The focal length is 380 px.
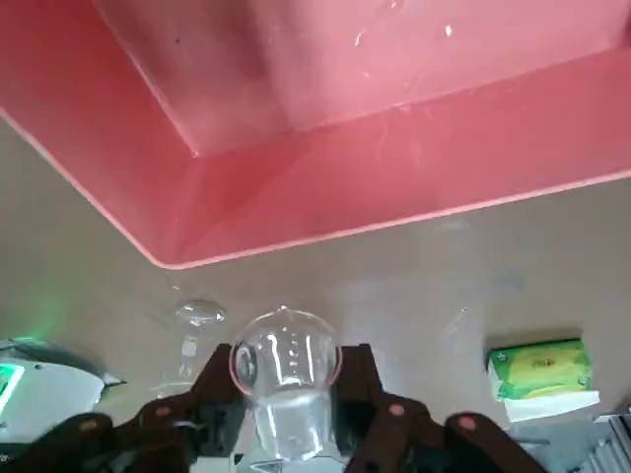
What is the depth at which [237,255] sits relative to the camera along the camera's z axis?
0.764 ft

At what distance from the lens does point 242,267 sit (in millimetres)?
412

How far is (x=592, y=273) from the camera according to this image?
1.450 feet

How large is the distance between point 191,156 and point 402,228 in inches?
7.99

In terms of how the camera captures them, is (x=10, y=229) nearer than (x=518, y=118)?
No

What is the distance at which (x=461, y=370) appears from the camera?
655 millimetres

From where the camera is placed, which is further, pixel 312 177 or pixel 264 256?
pixel 264 256

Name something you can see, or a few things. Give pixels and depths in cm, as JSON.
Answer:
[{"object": "waste liquid container", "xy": [325, 197], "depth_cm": 23.8}]

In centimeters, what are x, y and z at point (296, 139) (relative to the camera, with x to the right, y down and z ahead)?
(-1.6, -7.4, 28.1)

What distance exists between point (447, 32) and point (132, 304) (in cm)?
43.4

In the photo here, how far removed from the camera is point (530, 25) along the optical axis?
230mm

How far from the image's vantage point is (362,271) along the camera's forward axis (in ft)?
1.395

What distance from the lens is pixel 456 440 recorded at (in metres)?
0.092

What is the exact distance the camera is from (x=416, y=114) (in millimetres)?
259

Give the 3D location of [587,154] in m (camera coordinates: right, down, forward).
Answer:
(0.144, -0.046, 0.203)

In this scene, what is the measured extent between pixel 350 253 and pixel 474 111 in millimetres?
194

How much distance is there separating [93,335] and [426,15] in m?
0.547

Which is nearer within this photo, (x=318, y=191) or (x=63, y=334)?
(x=318, y=191)
